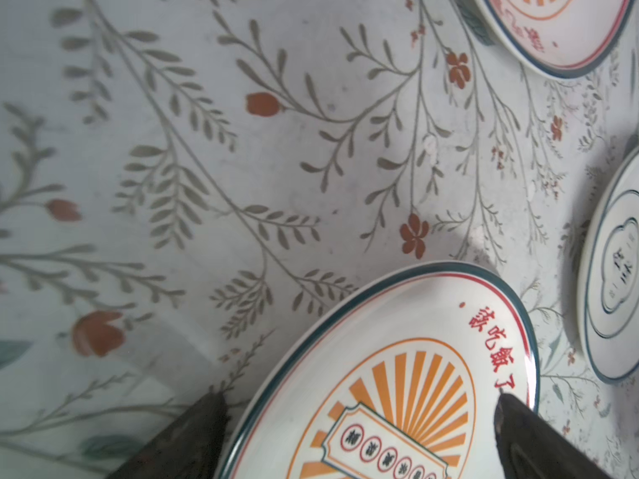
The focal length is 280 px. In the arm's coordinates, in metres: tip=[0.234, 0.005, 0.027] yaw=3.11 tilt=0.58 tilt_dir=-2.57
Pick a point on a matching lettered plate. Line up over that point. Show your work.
Matching lettered plate: pixel (367, 421)
Spot straight below the gripper: (337, 384)
Error right in the image ≈ 0.015 m
Error up in the image ≈ -0.022 m
Image right, in the arm's axes = (cos(yaw), sin(yaw)) = (cos(3.11), sin(3.11)) = (-1.000, 0.032)
Image up, in the arm's axes = (-sin(yaw), cos(yaw)) = (-0.032, -1.000)
Move = error right * image right + error up * image up = 0.015 * (-1.000, 0.032) + (-0.022) * (-0.032, -1.000) = (-0.014, 0.022) m
Target = tip + move = (0.234, 0.005) + (-0.014, 0.022) = (0.220, 0.027) m
Length of the move = sqrt((-0.014)^2 + 0.022^2) = 0.026 m
Lined up to begin with (within 0.02 m)? 0.026 >= 0.02, so no
